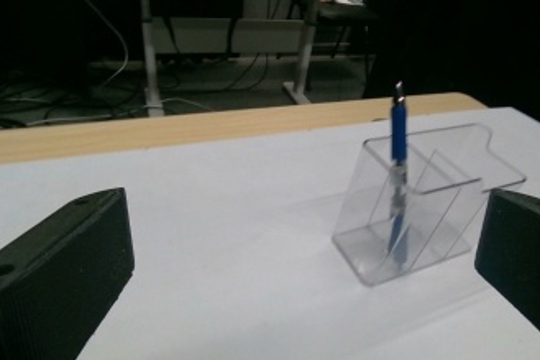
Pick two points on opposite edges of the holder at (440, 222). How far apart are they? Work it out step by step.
True size ≈ 14.8 cm
Edges: (336, 225), (507, 162)
Size in pixels = sqrt((507 - 336)^2 + (225 - 162)^2) = 182 px
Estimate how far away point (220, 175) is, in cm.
37.1
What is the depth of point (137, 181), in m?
0.347
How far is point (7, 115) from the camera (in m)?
1.500
